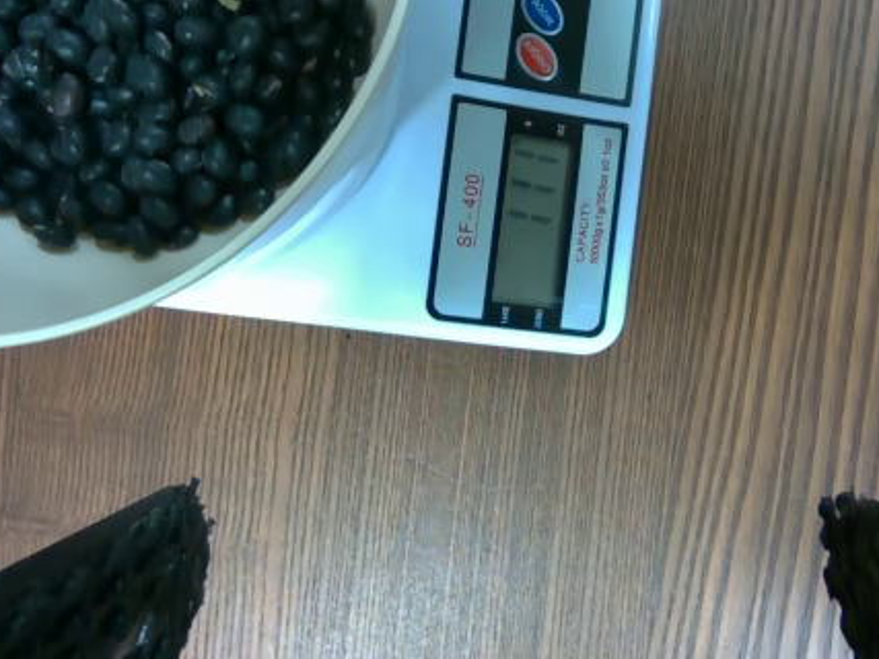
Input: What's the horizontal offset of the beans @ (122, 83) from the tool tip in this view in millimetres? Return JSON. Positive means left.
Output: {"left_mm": 102}
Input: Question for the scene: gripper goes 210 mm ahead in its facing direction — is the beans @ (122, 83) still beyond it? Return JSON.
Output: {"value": false}
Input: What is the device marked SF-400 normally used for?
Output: It is used for weighing things.
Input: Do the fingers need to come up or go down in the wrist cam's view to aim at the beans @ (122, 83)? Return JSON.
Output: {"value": "up"}
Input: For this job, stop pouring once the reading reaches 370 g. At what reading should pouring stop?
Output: Pouring should stop at 370 g.
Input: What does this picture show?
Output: A pale bowl of shiny black beans sits on a white digital scale on a wood-grain surface, with dark gripper tips at the lower corners.
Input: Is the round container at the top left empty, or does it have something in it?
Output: It has something in it.
